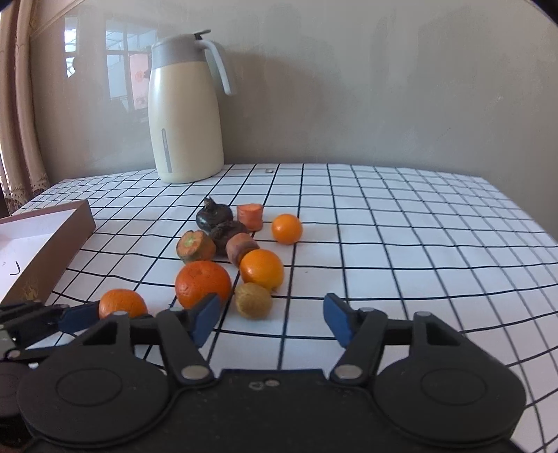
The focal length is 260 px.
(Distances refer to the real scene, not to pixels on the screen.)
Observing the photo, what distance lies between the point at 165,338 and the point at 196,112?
41.3 cm

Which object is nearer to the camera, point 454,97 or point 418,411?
point 418,411

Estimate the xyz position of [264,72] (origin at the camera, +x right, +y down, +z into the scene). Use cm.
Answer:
(-1.6, -32.7, 44.1)

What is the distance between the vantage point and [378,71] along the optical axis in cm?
40.5

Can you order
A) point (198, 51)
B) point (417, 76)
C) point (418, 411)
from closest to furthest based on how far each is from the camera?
point (418, 411), point (198, 51), point (417, 76)

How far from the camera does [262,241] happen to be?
0.282 metres

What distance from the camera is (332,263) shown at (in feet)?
0.797

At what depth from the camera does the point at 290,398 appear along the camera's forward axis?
0.160ft

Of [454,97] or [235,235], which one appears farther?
[454,97]

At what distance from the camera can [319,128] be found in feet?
1.595

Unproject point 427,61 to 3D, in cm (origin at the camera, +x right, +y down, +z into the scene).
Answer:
(31.3, -35.8, 36.7)

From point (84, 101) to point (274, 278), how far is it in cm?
72.1

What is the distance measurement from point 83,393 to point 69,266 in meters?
0.297

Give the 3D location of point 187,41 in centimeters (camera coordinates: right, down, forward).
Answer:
(-14.4, -32.9, 32.9)

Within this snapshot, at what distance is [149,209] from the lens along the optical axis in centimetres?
37.0

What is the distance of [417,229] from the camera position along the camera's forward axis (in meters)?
0.285

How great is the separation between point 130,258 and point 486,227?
46.9cm

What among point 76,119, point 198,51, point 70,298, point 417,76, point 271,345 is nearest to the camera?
point 271,345

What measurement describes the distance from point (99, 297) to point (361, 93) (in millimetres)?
534

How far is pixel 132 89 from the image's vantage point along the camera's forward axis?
0.481 metres

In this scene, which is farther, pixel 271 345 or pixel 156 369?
pixel 271 345

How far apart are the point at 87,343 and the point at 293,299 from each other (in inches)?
6.46

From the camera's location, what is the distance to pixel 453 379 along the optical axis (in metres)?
0.046
